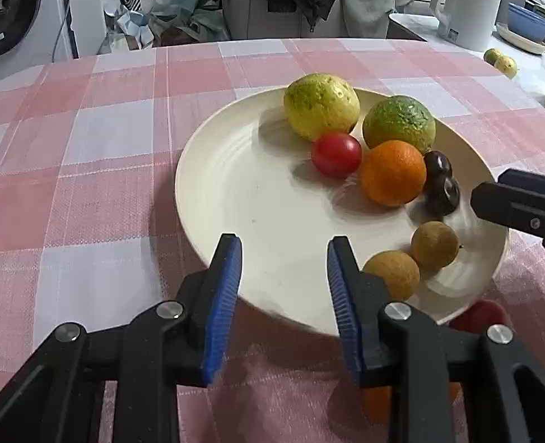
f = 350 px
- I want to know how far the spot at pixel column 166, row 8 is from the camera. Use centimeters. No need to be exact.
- That's 140 centimeters.
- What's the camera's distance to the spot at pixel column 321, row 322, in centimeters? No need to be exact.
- Roughly 15 centimeters.
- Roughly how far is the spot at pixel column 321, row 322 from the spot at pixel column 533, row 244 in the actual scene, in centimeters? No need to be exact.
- Around 16 centimeters.
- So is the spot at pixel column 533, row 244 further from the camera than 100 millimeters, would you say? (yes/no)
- Yes.
